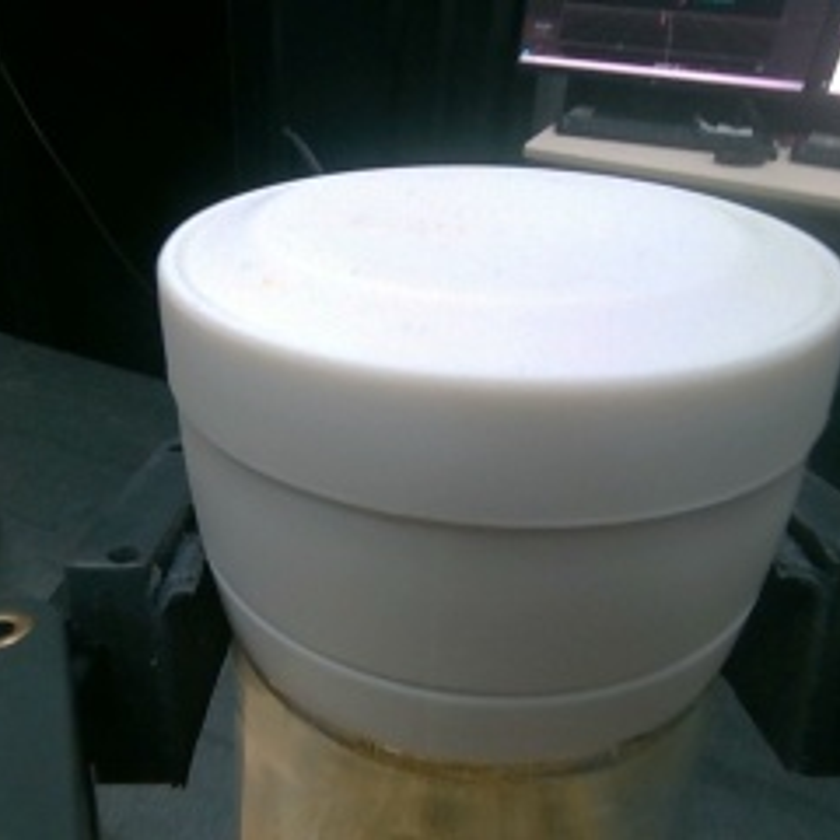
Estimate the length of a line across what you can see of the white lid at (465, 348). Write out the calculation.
Actual size ≈ 5.0 cm
Edges: (169, 348), (838, 348)
Apparent size = 838 - 169 = 669 px
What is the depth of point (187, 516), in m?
0.079
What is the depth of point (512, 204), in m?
0.075
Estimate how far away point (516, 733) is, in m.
0.063
